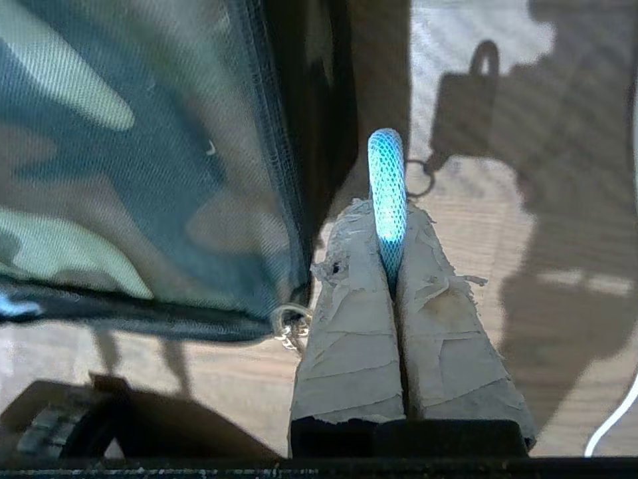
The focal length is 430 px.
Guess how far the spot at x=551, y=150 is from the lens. It's about 29.2 centimeters away.
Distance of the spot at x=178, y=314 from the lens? 22.5 centimeters, roughly.
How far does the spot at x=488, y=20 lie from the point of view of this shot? Approximately 26.1 centimeters.
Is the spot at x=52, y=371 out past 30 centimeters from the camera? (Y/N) Y
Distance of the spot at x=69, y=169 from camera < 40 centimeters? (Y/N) Y
